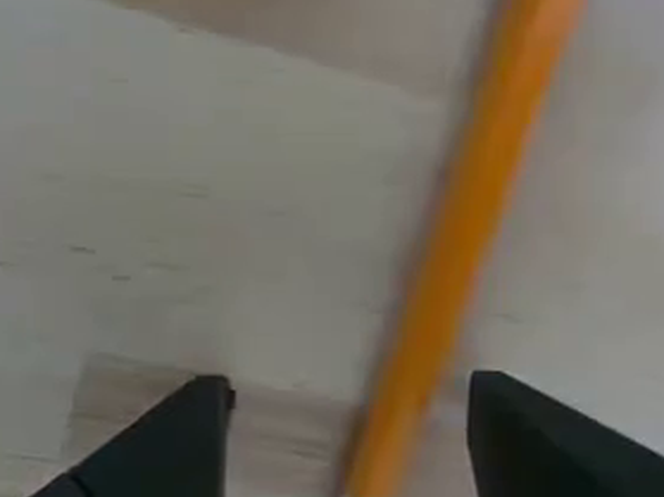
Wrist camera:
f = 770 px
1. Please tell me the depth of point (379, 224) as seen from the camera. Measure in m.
Around 0.100 meters.
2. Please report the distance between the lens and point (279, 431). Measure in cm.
It's 11.0 centimeters away.
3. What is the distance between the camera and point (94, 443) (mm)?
Its depth is about 107 millimeters.
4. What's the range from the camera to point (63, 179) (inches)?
It's 3.6 inches away.
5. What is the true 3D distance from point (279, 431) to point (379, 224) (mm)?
Roughly 34 millimeters.
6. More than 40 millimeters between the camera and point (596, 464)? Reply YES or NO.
YES
